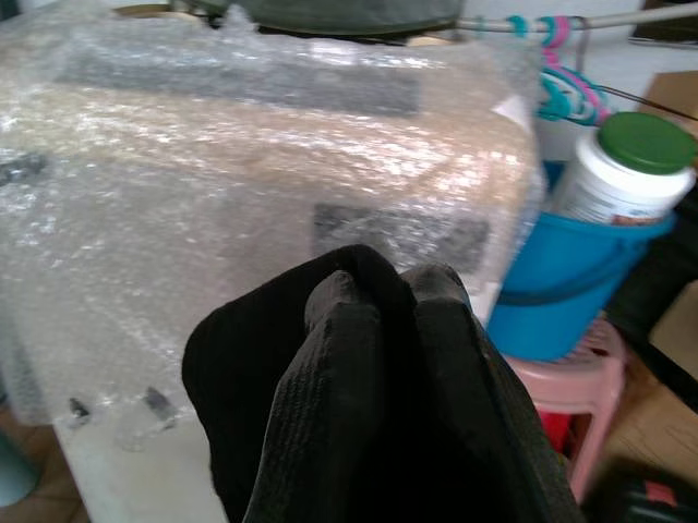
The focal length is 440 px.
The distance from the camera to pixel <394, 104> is 33.8 cm.
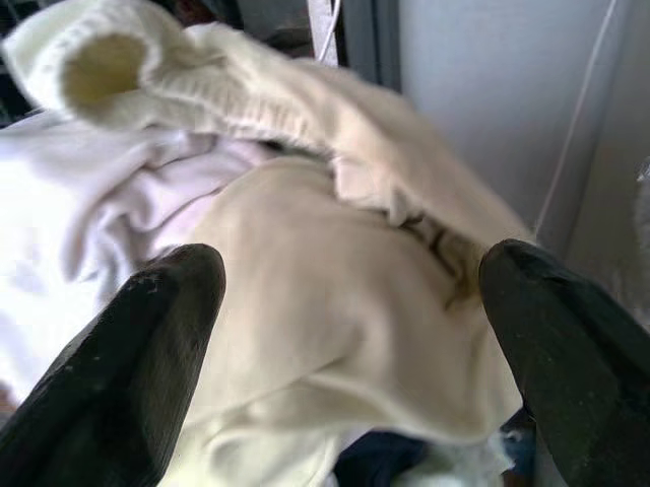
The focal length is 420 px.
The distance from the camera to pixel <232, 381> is 13.3 cm.
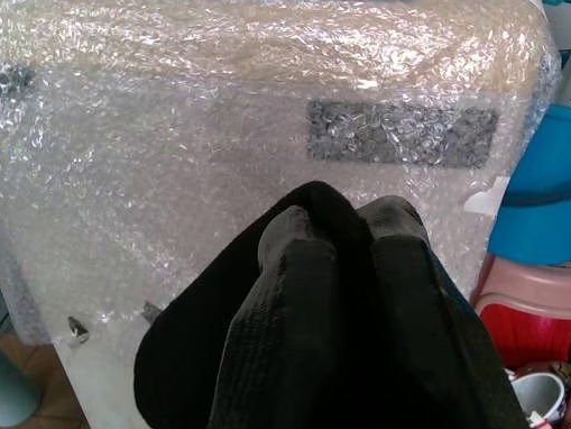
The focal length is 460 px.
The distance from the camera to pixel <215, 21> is 31.3 cm.
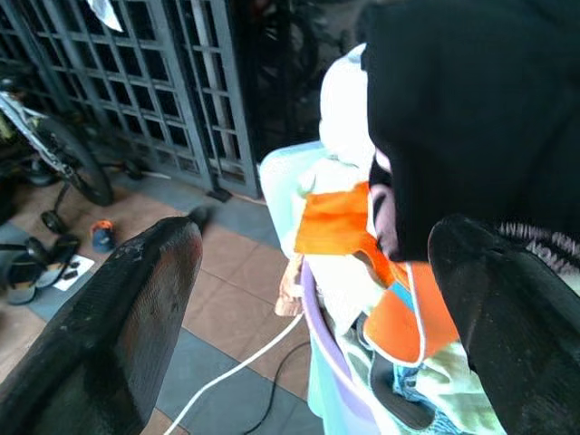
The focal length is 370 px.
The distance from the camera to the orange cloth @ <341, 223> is 29.7 cm.
